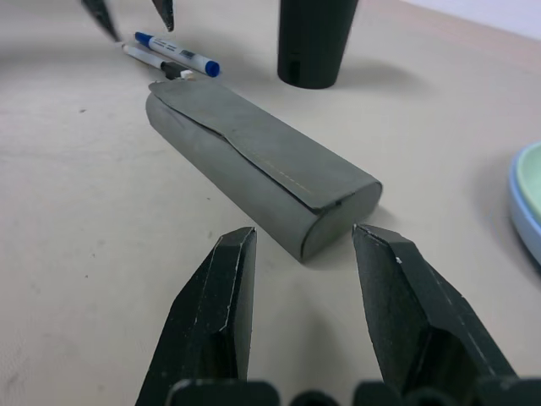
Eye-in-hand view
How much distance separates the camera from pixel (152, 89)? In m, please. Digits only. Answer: 0.204
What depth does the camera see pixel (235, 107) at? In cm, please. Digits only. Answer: 19.6
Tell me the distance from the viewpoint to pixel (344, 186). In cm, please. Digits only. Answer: 14.5
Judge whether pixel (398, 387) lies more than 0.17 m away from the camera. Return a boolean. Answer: False
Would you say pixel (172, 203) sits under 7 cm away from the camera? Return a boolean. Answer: False
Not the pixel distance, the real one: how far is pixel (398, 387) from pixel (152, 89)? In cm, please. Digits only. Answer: 19.9
